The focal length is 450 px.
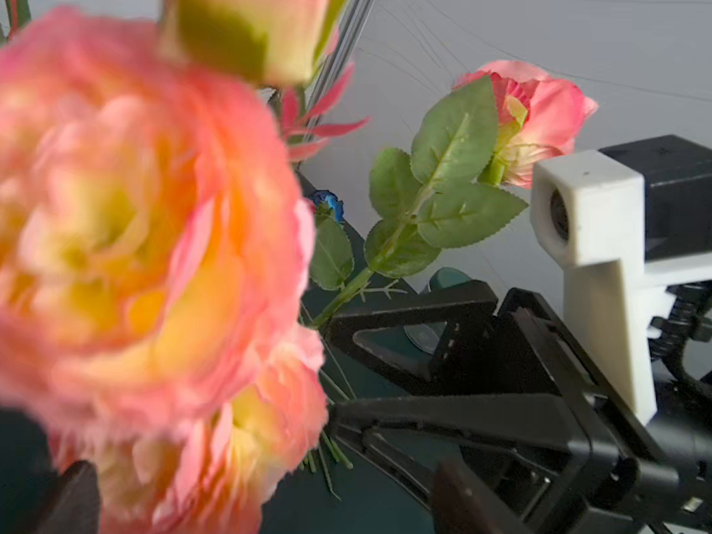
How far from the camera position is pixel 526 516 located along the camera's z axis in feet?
0.54

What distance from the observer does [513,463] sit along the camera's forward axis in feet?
0.55

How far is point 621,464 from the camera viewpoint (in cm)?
16.8

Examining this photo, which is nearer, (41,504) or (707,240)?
(41,504)

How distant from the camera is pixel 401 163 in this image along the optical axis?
25.8cm

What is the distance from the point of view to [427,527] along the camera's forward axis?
0.55 m

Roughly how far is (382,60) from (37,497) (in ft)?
2.74

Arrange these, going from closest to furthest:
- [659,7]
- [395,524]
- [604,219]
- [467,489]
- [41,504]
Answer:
[41,504], [467,489], [604,219], [395,524], [659,7]

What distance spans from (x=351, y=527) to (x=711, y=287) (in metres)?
0.42

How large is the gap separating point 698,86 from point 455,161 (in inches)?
21.12

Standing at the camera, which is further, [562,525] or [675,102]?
[675,102]

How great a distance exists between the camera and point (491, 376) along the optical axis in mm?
212

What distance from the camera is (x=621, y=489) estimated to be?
163 millimetres

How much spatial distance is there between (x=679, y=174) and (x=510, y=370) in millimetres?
88

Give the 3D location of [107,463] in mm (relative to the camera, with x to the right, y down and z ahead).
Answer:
(-55, 41, 92)

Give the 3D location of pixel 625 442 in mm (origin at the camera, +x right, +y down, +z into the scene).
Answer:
(85, 53, 172)

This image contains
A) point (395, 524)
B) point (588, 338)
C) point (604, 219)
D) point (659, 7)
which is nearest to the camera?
point (604, 219)

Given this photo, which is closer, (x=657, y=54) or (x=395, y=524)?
(x=395, y=524)

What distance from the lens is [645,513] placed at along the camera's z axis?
0.540ft

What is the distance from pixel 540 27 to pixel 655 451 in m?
0.68

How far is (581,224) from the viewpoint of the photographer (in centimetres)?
16.2

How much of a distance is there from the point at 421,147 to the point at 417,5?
681mm

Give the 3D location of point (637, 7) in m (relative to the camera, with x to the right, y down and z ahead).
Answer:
(0.346, -0.310, 0.632)
